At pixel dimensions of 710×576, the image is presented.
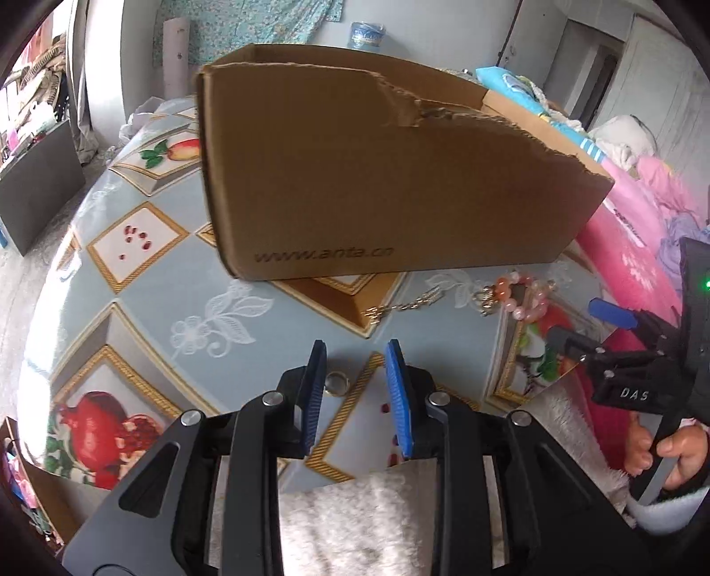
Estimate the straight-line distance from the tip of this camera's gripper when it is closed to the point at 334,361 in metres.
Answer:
0.012

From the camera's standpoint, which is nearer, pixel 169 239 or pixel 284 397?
pixel 284 397

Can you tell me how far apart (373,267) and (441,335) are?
0.190ft

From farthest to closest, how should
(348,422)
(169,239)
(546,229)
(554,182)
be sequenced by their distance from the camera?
(546,229)
(169,239)
(554,182)
(348,422)

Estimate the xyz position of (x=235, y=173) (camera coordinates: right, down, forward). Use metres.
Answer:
(-0.047, -0.042, 0.093)

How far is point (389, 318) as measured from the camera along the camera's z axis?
0.154m

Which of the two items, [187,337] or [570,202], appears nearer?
[187,337]

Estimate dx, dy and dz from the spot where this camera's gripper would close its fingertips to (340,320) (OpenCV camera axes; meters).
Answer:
(-0.009, -0.014, 0.017)

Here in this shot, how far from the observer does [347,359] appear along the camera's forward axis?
0.134 metres

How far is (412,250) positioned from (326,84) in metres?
0.109

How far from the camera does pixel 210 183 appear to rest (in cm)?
9.5

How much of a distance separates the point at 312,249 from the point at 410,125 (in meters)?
0.079

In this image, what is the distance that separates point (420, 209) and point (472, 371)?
0.316ft

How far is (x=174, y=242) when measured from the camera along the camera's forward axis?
0.506 feet

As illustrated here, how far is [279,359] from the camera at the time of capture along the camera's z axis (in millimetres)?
126

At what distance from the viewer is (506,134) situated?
10.0 cm

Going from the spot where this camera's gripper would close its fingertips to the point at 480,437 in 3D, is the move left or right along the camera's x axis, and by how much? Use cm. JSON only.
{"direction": "right", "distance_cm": 3.3}

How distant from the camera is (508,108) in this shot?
0.819 ft

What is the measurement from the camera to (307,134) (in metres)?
0.088

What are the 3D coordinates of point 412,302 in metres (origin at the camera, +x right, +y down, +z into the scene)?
(0.034, 0.013, 0.165)

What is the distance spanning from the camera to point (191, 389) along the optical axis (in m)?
0.105

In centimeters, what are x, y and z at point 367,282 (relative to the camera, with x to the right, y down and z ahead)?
(0.6, 0.0, 16.7)

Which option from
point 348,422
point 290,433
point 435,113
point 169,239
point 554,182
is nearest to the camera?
point 290,433

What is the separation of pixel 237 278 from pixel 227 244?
0.032m

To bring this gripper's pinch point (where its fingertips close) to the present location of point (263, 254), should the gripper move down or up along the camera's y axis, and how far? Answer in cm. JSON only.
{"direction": "up", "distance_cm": 4.9}

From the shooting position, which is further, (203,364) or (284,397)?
(203,364)

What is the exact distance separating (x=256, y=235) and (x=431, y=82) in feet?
0.968
